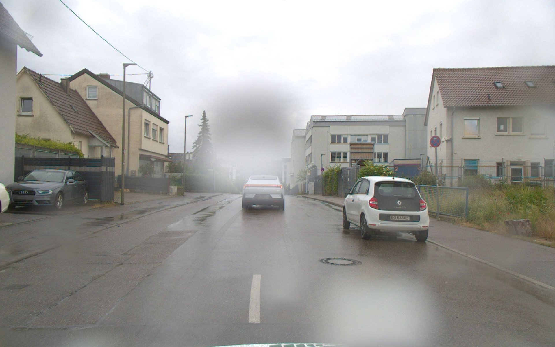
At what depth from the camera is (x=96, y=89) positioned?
1494 inches

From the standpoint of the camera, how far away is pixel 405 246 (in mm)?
11143

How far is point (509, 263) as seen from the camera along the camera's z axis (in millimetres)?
8637

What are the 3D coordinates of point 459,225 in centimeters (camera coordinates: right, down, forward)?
(564, 165, 1482)

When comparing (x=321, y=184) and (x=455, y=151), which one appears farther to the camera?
(x=321, y=184)

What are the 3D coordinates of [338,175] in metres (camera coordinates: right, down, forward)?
(4.95, 0.43, 40.63)

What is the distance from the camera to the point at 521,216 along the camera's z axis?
42.3 feet

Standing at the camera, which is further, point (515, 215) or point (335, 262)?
point (515, 215)

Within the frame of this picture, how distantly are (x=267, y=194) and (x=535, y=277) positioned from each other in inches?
540

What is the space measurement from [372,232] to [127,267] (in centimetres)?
619

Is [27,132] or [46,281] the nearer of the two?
[46,281]

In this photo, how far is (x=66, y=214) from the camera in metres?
15.5

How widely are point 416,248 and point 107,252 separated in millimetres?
7151

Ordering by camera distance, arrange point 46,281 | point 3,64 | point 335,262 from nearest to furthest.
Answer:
point 46,281, point 335,262, point 3,64

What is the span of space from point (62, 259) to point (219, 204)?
647 inches

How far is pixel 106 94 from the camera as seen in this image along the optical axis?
37766 millimetres

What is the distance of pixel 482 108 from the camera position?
3668 centimetres

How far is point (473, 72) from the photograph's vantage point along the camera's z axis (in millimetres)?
41516

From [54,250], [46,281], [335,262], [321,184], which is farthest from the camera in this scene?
[321,184]

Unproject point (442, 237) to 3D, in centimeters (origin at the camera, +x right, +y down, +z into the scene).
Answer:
(418, 166, 1215)

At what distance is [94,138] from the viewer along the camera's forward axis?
32885 millimetres

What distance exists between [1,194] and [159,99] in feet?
113

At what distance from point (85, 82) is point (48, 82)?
5.88 meters
